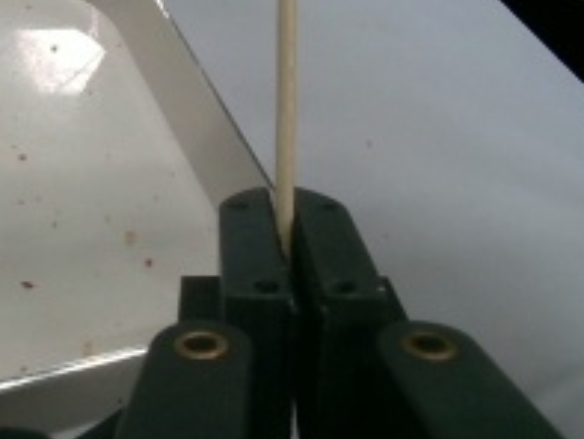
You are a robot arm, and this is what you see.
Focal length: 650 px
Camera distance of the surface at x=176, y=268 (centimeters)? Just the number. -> 16.2
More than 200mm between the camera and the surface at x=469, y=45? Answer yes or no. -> yes
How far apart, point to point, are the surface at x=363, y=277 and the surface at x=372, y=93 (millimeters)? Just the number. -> 215
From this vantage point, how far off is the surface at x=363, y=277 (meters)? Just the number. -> 0.079
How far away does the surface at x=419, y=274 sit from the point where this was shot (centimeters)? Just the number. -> 21.9
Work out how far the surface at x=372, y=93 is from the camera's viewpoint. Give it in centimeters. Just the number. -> 28.4
